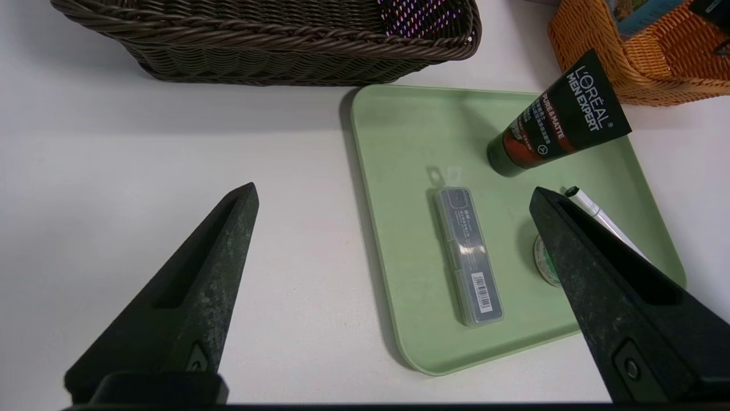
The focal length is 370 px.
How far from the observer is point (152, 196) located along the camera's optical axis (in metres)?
0.27

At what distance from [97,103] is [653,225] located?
0.60 m

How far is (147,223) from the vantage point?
263 mm

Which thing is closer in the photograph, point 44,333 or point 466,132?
point 44,333

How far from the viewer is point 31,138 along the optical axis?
0.26 meters

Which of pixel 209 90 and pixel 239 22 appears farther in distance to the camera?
pixel 209 90

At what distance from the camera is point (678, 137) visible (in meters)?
0.55

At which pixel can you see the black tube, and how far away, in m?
[562, 117], 0.319 m

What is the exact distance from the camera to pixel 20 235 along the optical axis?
235 millimetres

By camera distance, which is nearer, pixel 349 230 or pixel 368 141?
pixel 349 230

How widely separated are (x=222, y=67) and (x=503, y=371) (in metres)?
0.35

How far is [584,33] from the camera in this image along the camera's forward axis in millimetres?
444

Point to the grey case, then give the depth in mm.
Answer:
(467, 254), 327 mm

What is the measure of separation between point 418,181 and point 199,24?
219mm

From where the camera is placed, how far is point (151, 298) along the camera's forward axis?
7.3 centimetres

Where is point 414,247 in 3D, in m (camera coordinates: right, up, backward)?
(0.045, -0.035, -0.328)

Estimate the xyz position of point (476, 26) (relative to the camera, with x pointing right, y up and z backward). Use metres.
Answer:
(0.093, 0.150, -0.302)

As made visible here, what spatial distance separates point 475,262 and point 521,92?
9.12 inches

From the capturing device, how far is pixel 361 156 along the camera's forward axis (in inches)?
13.05
